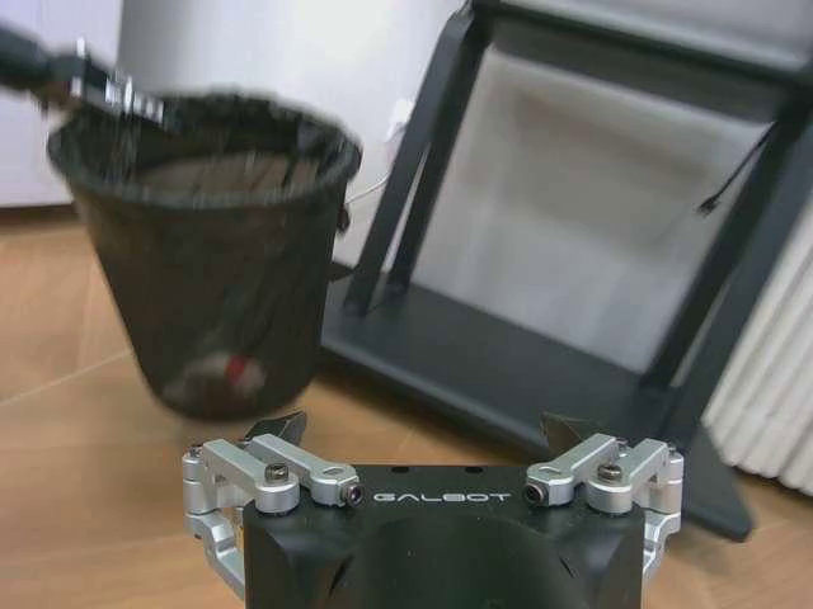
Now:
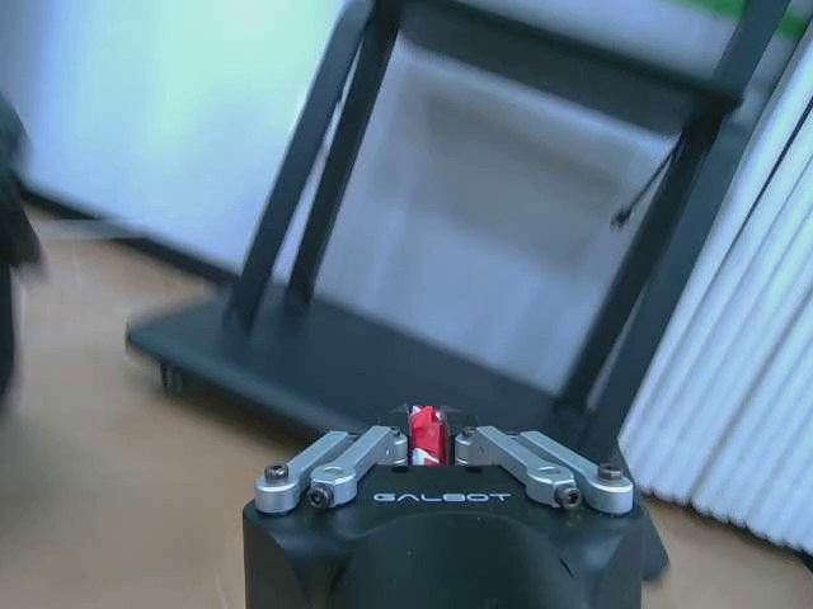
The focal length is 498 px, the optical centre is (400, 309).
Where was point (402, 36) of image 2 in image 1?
[493, 47]
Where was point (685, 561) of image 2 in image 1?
[771, 529]
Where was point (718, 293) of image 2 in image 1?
[810, 275]
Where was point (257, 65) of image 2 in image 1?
[358, 78]
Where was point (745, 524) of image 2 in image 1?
out of view
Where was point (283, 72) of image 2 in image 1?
[382, 83]
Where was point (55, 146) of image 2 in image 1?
hidden
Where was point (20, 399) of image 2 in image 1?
hidden
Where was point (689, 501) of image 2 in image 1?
[778, 475]
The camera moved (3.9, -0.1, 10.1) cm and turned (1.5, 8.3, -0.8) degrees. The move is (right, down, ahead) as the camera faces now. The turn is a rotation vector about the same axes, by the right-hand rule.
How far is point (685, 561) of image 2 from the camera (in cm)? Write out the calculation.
Same point in image 1: (771, 529)
Lens distortion: small
Corrected for the turn = (771, 529) rotated by (-1.5, -8.3, 0.8) degrees = (670, 529)
Disparity in y = 529 - 561 = -32 px
Pixels from centre = 529 - 309 = 220 px
Depth = (focal length * move down - pixels from centre * move ahead) / disparity = (498 * (-0.1) - 220 * 10.1) / (-32) = (-49.8 - 2222) / (-32) = -2271.8 / (-32) = 71.0 cm
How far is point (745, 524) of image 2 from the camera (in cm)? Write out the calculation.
Same point in image 1: out of view, so can't triangulate
Depth by eye: about 82.3 cm
